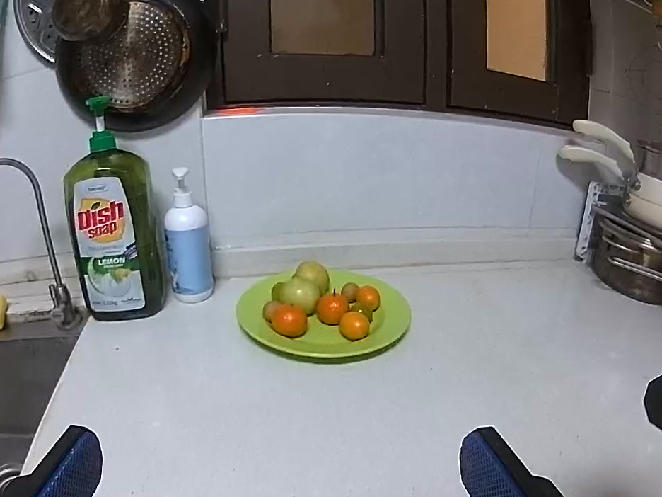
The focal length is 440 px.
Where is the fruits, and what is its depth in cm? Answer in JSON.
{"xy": [322, 300], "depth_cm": 53.6}
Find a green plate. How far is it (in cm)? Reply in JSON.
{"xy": [385, 332], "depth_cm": 50.6}
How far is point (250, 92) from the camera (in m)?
0.63
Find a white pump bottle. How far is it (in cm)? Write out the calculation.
Location: (187, 250)
Edge pixels: (165, 237), (208, 233)
Span in the image = √((208 − 165)² + (237 − 233)²) = 43 px
Physical span ≈ 5.9 cm
Distance from the camera = focal length × physical span / span in the image = 440 × 5.9 / 43 = 60.4 cm
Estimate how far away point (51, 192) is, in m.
0.59
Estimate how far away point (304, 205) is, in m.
0.66
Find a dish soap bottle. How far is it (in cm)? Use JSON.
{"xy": [113, 243], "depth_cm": 51.3}
